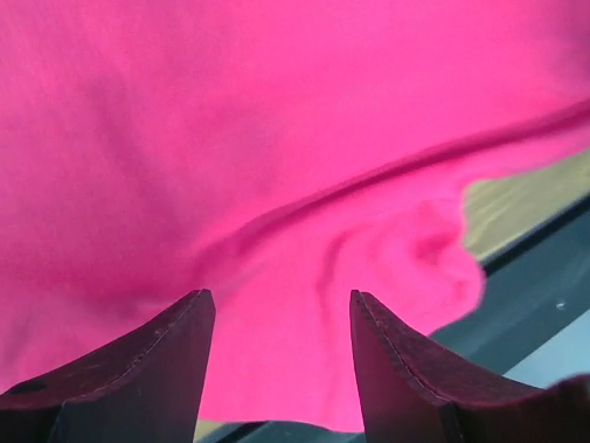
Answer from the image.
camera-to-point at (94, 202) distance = 15.5 cm.
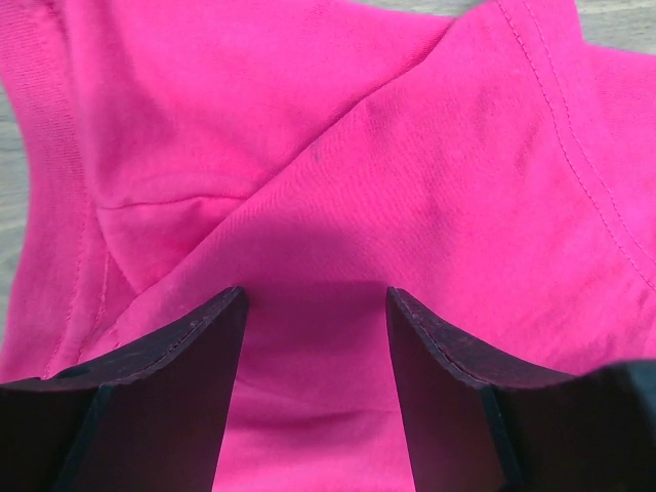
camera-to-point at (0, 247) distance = 15.0 cm.
